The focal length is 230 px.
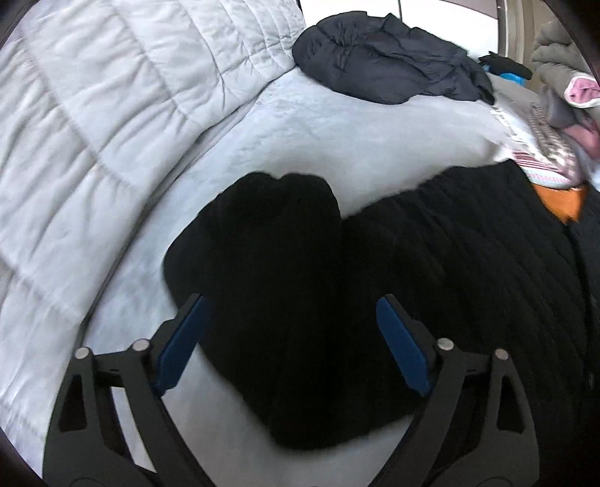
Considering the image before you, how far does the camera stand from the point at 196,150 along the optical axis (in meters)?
0.30

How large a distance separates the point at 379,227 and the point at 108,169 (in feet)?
0.89

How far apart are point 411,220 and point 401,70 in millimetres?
385

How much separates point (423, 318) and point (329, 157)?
0.24 m

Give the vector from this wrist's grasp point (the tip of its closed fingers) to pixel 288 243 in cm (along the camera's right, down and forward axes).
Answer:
(-0.2, -3.1, 2.6)

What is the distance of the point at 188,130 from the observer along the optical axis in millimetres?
272

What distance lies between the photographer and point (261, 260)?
0.15 meters

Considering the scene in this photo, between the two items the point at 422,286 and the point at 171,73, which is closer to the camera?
the point at 422,286

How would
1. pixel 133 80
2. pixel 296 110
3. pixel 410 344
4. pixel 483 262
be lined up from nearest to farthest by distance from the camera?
pixel 410 344 < pixel 483 262 < pixel 133 80 < pixel 296 110

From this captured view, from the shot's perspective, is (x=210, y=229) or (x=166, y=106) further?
(x=166, y=106)

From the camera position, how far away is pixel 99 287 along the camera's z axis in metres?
0.16

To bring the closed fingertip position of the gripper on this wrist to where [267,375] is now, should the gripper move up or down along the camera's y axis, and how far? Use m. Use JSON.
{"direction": "down", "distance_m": 0.044}

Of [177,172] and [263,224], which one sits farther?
[177,172]

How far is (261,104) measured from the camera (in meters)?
0.43

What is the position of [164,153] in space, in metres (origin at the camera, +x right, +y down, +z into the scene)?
(-0.154, -0.103, 0.237)

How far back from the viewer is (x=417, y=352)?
2.61 inches

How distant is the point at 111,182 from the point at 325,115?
354mm

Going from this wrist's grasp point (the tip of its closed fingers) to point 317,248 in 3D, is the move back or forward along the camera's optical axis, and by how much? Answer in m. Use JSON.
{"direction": "forward", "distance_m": 0.026}

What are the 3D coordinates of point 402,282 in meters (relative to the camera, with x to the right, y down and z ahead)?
(0.080, 0.032, 0.149)

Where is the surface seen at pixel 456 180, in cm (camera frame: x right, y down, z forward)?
(17.9, -6.3, 19.8)

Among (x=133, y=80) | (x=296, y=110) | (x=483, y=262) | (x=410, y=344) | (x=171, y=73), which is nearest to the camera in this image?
(x=410, y=344)

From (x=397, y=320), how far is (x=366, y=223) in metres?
0.12

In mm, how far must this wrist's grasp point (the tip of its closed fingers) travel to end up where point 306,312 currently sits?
14

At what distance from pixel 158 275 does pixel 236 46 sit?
0.46m

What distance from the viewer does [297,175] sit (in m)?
0.19

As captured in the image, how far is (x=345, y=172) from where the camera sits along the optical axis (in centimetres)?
27.1

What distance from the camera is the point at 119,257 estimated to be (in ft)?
0.62
